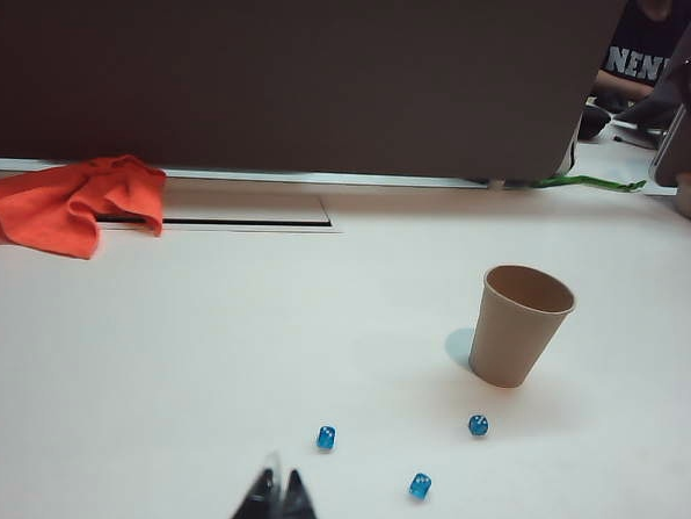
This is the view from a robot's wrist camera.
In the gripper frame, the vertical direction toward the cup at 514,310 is down.
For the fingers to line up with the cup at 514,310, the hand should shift 15.8 cm right.
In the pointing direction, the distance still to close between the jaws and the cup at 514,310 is 30.5 cm.
